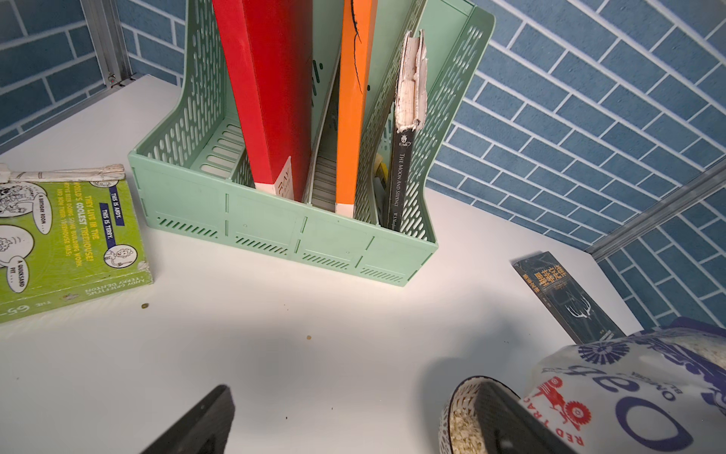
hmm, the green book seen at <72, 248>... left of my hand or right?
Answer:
left
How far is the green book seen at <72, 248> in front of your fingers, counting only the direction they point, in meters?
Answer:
0.133
